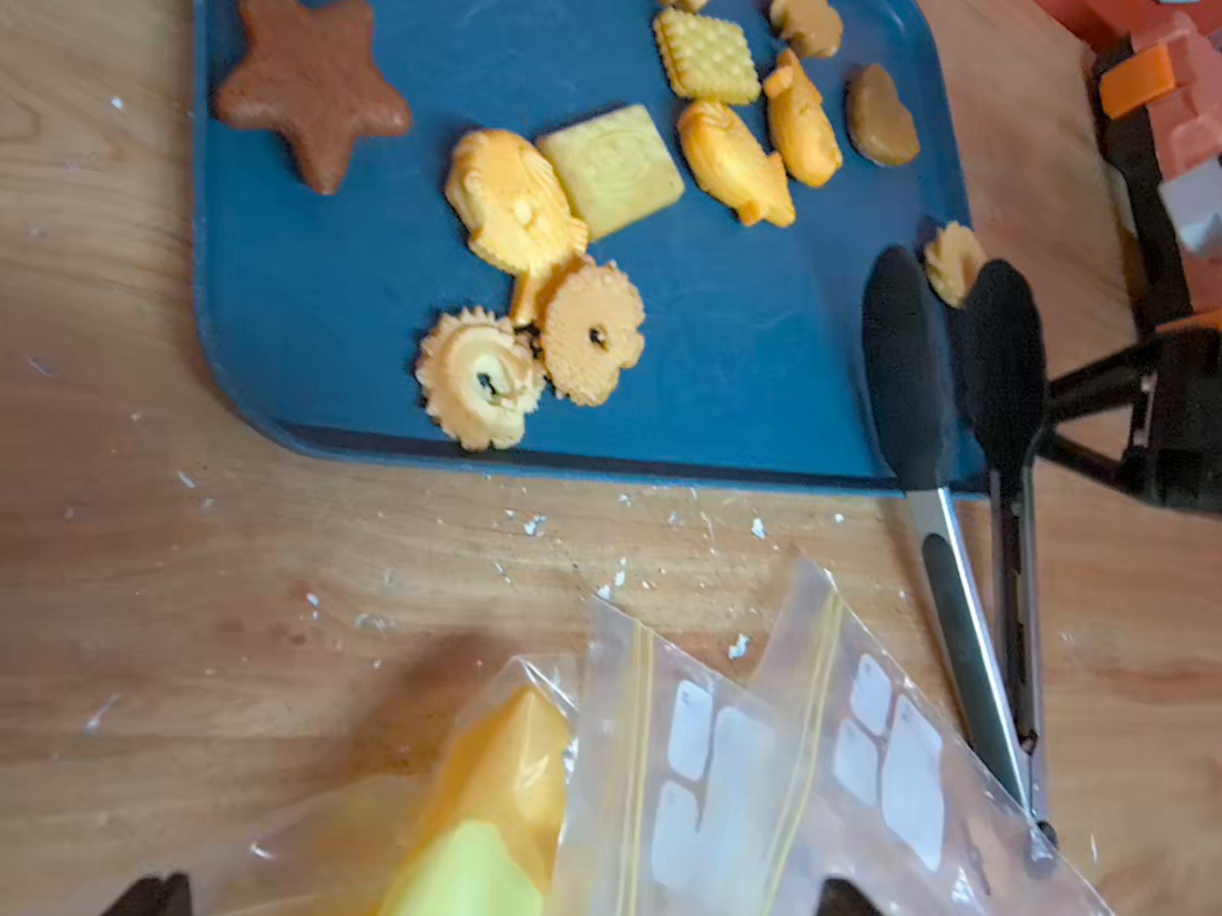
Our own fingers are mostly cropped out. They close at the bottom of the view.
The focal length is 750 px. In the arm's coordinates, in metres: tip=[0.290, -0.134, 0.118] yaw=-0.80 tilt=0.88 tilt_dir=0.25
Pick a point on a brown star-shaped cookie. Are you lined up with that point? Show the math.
Brown star-shaped cookie: pixel (308, 88)
Where the gripper would land if lowered vertically: (298, 825)
Error right in the image ≈ -0.014 m
Error up in the image ≈ 0.171 m
Image right, in the arm's axes = (cos(yaw), sin(yaw)) = (cos(-0.80), sin(-0.80)) = (0.697, -0.717)
Image up, in the arm's axes = (-sin(yaw), cos(yaw)) = (0.717, 0.697)
Move = error right · image right + error up · image up = -0.014 · (0.697, -0.717) + 0.171 · (0.717, 0.697) = (0.113, 0.129) m
New position = tip + move = (0.290, -0.134) + (0.113, 0.129) = (0.403, -0.005) m
Distance to move = √(0.113² + 0.129²) = 0.171 m
Lined up (within 0.02 m)? 0.171 ≥ 0.02, so no
